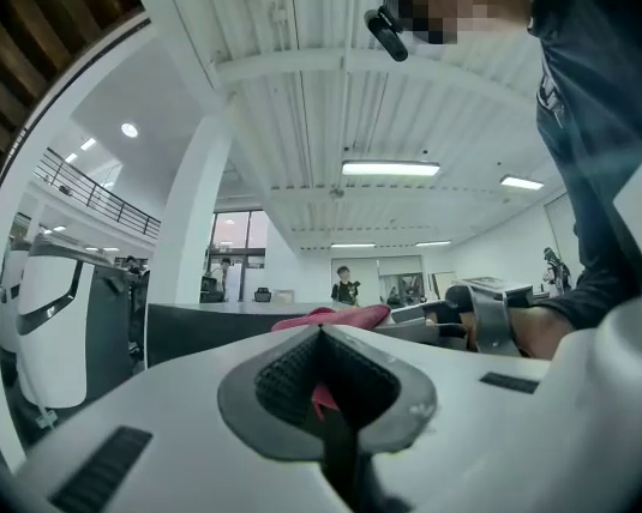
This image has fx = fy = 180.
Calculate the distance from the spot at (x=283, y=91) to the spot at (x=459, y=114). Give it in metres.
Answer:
The real-world distance between the spot at (x=283, y=91) and the spot at (x=459, y=114) is approximately 1.83 m.
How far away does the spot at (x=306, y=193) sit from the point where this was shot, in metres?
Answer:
From the viewpoint of this photo, the spot at (x=306, y=193) is 2.73 m away.
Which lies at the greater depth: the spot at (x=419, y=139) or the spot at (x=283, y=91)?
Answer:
Comparing how far the spot at (x=419, y=139) and the spot at (x=283, y=91) are from the camera, the farther is the spot at (x=419, y=139).
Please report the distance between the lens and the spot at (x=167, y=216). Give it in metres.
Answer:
Seen from the camera, the spot at (x=167, y=216) lies at a depth of 0.92 m.
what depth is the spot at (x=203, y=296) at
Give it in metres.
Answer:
The spot at (x=203, y=296) is at a depth of 1.73 m.
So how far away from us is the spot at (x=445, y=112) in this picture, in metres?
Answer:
The camera is separated from the spot at (x=445, y=112) by 1.31 m.
